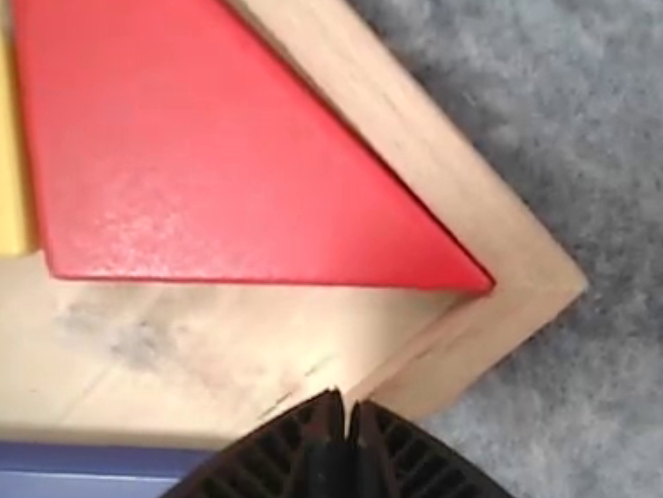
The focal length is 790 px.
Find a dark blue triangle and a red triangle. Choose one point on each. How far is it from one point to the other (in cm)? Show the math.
Dark blue triangle: at (20, 495), depth ≈ 13.9 cm
Red triangle: at (197, 136), depth ≈ 11.6 cm
Difference across the image ≈ 6.9 cm
Depth difference = 13.9 - 11.6 = 2.3 cm
Straight-line distance = √(difference across the image² + depth difference²) = √(6.9² + 2.3²) = 7.3 cm
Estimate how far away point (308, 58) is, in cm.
11.4
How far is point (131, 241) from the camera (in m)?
0.121
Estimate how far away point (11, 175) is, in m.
0.119
